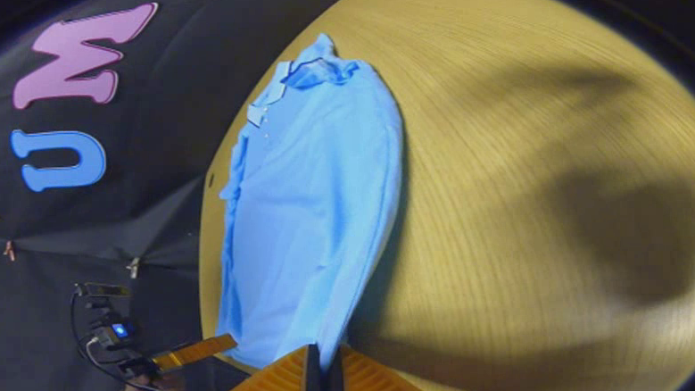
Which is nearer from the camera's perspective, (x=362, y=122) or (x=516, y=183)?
(x=516, y=183)

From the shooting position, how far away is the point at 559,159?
102 mm

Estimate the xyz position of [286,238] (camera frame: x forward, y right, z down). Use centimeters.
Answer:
(28.0, -6.2, 4.9)

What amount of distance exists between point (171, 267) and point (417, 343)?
3.169 ft

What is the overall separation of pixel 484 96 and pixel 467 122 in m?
0.021

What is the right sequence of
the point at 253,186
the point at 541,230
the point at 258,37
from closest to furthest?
the point at 541,230, the point at 253,186, the point at 258,37

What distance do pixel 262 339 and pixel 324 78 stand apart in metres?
0.336

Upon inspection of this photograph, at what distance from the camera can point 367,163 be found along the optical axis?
0.204 m

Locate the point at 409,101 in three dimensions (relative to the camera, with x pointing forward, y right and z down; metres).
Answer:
(0.194, 0.046, -0.079)

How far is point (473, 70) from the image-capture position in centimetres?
15.3

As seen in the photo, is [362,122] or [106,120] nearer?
[362,122]

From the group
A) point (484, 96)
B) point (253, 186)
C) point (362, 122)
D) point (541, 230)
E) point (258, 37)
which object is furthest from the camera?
point (258, 37)

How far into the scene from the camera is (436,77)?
0.178 metres

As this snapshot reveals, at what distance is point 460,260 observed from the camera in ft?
0.435

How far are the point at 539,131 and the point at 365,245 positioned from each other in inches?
4.63

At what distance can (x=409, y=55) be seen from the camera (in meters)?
0.207

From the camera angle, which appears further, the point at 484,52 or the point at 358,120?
the point at 358,120

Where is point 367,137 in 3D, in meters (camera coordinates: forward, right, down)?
(0.213, 0.015, -0.050)

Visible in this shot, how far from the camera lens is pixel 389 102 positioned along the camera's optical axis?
0.659ft

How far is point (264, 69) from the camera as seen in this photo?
2.199ft

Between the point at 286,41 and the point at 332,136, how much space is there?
0.534 metres

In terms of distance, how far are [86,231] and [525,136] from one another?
45.92 inches

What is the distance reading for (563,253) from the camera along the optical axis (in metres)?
0.091
